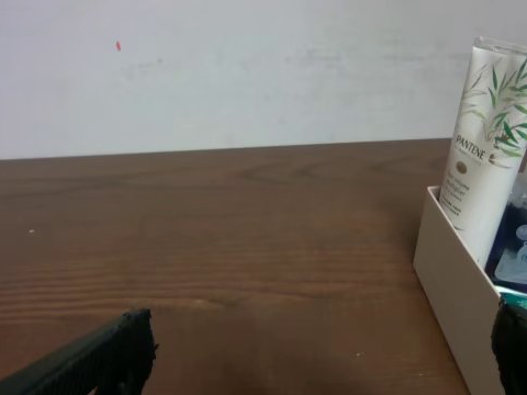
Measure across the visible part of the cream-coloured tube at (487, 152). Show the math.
Actual span ≈ 5.0 cm
Edge pixels: (451, 144), (521, 160)
Span in pixels = √((521 - 451)² + (160 - 144)²) = 72 px
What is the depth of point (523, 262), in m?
0.30
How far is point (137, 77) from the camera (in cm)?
53.6
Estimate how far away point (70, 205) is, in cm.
45.9
